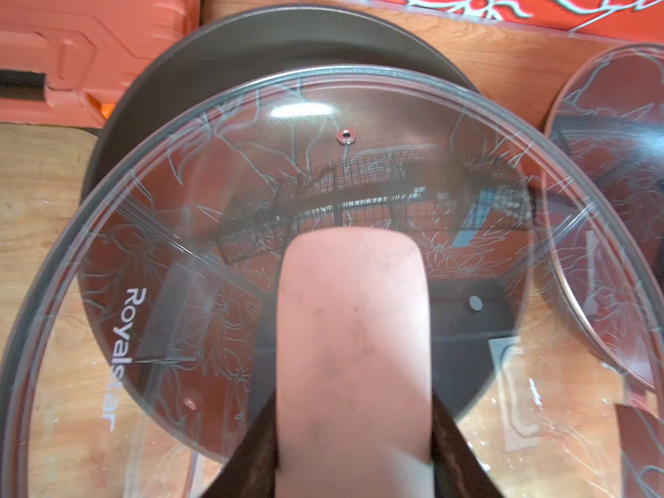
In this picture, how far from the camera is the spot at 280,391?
7.1 centimetres
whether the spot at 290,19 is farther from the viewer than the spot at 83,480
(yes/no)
no
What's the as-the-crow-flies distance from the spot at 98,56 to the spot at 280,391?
27.5 centimetres
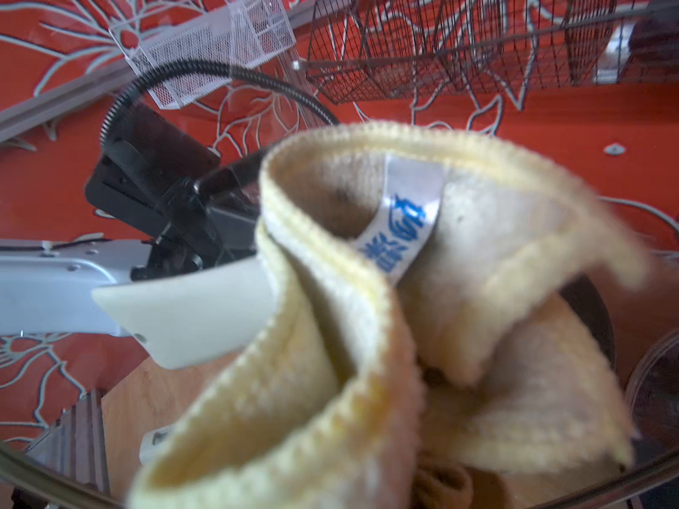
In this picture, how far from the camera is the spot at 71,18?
46.5 centimetres
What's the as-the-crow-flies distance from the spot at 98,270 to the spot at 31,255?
3.8 centimetres
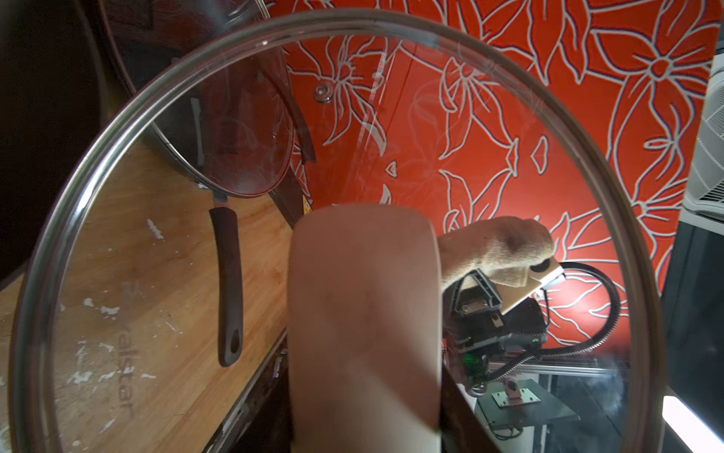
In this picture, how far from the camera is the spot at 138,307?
28.6 centimetres
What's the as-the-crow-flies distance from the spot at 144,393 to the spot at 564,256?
84.3 centimetres
